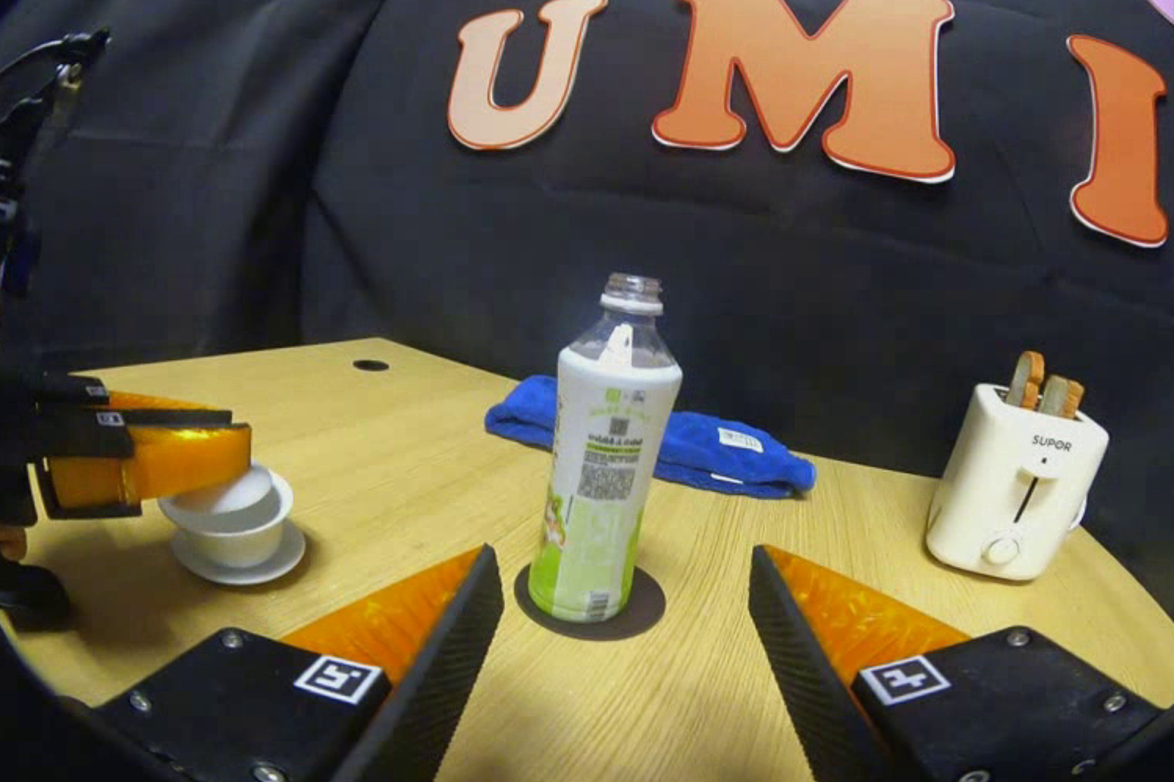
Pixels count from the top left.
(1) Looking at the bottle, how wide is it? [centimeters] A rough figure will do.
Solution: roughly 5 cm
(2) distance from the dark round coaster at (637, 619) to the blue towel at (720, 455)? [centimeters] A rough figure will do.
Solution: roughly 25 cm
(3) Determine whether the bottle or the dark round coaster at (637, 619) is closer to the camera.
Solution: the bottle
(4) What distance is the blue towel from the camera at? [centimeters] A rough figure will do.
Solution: roughly 49 cm
